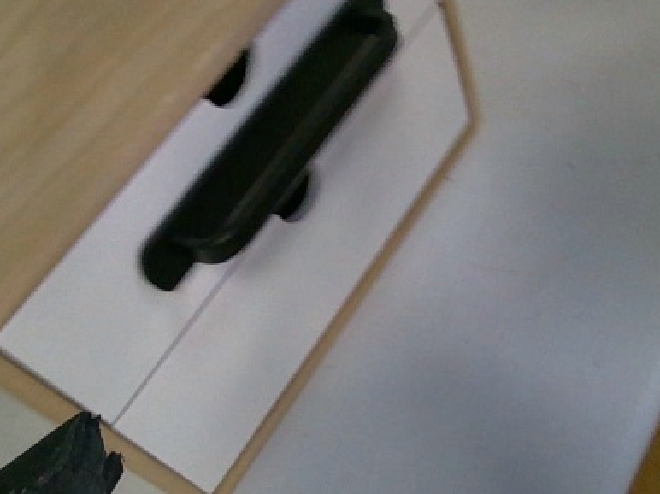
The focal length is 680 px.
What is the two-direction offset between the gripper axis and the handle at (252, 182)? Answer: Move 3.9 cm left and 3.8 cm down.
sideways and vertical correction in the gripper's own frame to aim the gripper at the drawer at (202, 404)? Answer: It's 7.1 cm left and 16.2 cm down in the gripper's frame.
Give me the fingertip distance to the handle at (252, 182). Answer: Close to 22.8 cm.
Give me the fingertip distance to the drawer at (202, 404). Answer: Close to 28.1 cm.
